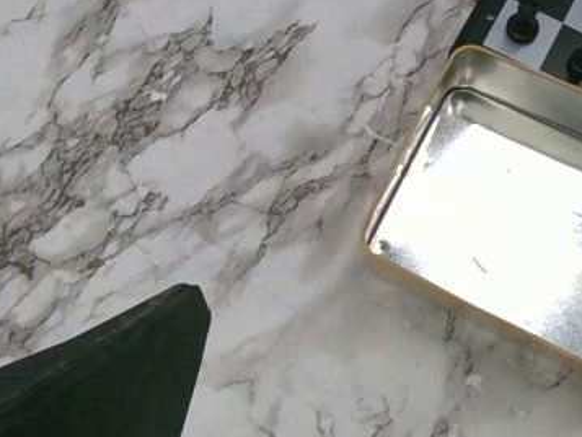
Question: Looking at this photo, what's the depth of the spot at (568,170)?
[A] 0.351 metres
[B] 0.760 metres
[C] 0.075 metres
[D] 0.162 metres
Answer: [A] 0.351 metres

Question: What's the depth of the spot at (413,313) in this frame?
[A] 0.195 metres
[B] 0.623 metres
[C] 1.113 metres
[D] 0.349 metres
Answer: [D] 0.349 metres

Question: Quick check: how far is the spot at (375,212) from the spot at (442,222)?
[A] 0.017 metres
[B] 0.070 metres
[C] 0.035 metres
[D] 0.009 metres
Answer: [C] 0.035 metres

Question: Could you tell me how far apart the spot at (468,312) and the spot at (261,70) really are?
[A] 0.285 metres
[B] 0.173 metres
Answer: [B] 0.173 metres

